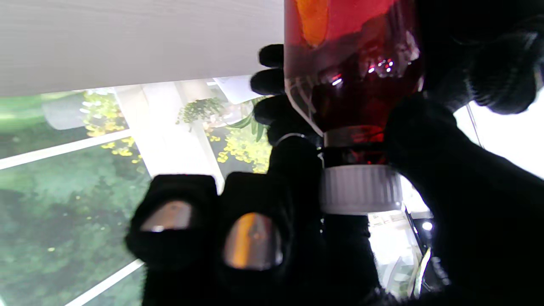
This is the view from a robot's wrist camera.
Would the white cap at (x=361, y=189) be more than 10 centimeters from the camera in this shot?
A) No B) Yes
A)
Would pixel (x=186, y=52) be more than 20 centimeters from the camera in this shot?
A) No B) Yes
B)
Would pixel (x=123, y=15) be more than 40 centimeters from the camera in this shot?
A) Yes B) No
B)
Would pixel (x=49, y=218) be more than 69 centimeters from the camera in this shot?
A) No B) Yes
A)
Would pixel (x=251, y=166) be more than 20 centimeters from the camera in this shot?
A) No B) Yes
B)
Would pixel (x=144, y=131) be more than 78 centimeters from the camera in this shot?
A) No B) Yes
A)
